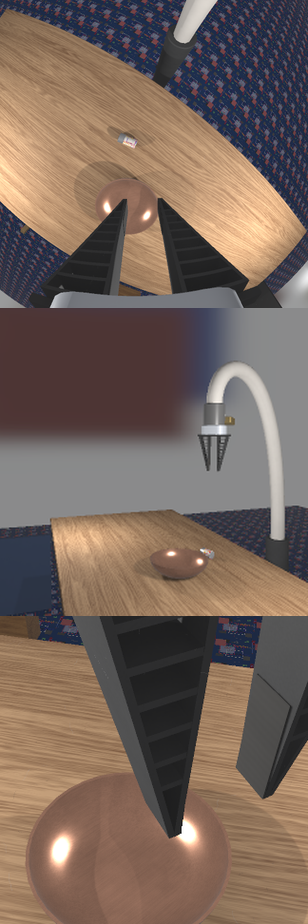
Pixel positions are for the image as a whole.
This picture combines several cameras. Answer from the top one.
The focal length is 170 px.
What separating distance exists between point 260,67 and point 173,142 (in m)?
1.640

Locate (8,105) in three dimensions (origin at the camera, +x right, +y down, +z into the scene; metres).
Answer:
(-0.489, -0.168, 0.406)

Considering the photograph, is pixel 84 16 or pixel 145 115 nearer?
pixel 145 115

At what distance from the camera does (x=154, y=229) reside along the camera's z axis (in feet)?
1.719

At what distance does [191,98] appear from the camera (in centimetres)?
137.4

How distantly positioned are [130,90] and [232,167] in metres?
0.389

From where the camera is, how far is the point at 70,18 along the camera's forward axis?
1124mm

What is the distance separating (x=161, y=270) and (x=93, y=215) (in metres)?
0.363

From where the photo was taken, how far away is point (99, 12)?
45.09 inches

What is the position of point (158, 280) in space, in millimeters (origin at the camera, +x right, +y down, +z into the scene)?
(31, 537, 579)

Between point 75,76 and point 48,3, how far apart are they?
69.91 inches

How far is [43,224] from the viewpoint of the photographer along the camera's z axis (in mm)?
493

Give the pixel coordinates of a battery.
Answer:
[127,140]

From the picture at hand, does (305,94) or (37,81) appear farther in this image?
(305,94)

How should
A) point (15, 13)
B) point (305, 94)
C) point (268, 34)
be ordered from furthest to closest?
point (305, 94)
point (268, 34)
point (15, 13)

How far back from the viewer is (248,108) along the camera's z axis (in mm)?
1430

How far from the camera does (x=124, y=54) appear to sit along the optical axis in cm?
125.8

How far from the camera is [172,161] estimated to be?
0.486 meters

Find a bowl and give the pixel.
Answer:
(136, 201)
